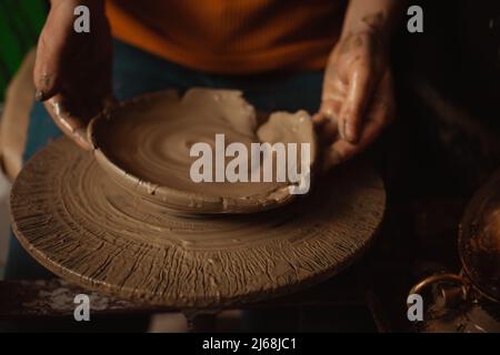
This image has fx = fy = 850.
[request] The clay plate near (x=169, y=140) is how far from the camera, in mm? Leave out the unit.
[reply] 761
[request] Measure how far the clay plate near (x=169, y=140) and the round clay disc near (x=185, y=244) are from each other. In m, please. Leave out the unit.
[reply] 0.126
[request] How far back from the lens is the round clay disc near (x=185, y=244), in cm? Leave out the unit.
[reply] 67.2
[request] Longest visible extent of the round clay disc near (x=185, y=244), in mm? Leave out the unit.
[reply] 286
